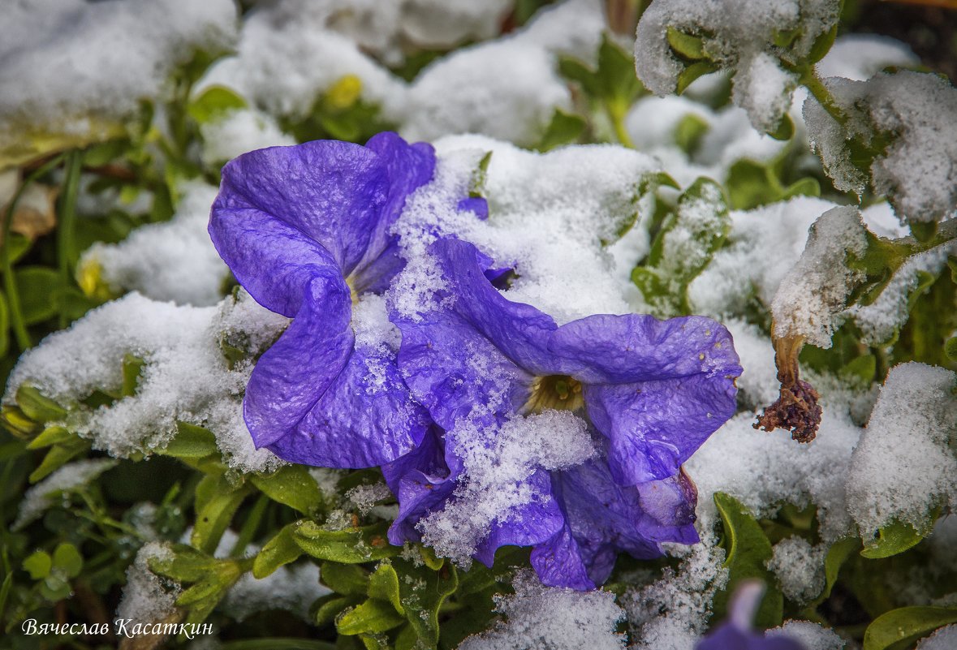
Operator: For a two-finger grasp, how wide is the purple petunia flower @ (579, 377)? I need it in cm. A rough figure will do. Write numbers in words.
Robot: Seven centimetres
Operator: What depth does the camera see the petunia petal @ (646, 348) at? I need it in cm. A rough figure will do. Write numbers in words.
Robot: Twenty-two centimetres
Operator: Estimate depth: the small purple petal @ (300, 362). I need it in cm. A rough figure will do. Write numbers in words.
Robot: Twenty-three centimetres
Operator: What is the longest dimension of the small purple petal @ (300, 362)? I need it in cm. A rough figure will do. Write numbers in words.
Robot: Four centimetres
